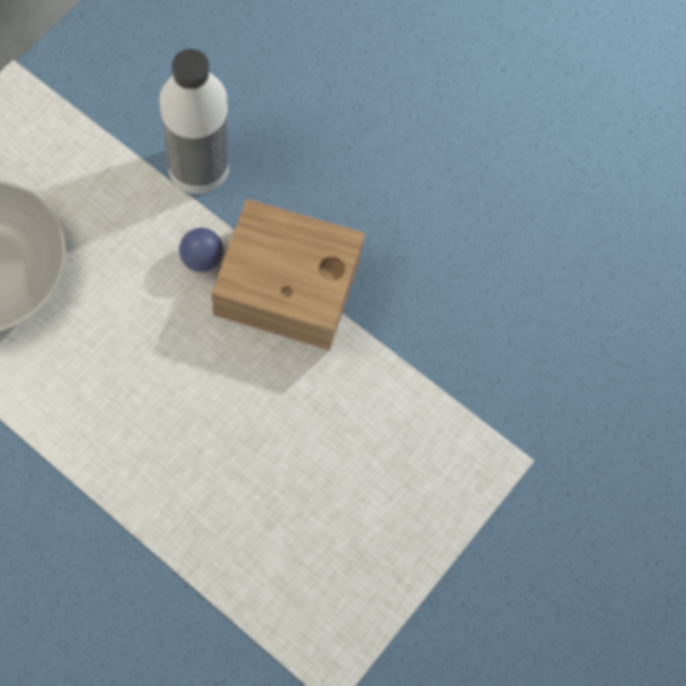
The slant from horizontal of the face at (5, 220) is 27°.
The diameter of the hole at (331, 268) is 2.3 cm.
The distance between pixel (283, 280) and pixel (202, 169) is 13.0 cm.
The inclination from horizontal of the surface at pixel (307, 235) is 0°.
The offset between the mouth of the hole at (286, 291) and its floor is 0.5 cm.
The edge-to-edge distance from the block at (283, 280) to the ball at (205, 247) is 0.7 cm.
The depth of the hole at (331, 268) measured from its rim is 1.0 cm.
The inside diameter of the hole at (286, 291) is 1.1 cm.
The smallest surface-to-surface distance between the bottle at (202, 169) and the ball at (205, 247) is 4.6 cm.
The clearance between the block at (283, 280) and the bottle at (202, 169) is 4.5 cm.
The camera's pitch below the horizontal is 68°.
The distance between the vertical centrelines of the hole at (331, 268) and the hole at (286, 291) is 4.4 cm.
